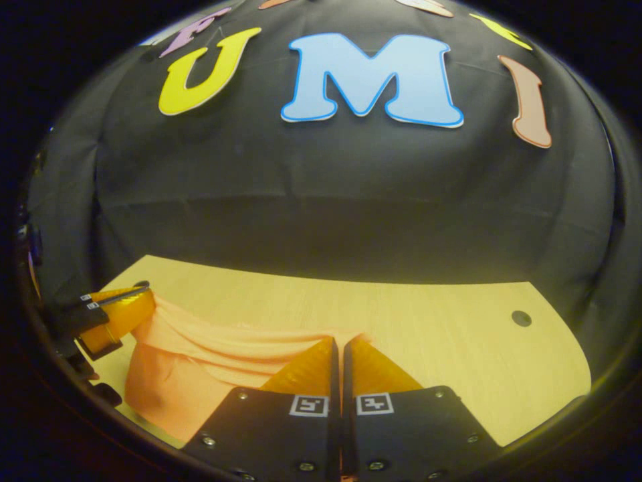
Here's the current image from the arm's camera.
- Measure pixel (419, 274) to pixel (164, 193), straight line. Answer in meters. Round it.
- 0.66 m or so.
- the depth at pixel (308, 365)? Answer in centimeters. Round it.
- 10 cm.
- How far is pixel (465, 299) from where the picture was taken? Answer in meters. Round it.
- Close to 0.33 m.
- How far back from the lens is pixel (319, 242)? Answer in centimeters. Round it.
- Maybe 41 cm.
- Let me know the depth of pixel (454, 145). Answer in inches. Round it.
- Roughly 12 in.
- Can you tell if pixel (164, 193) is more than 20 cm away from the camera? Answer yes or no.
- yes
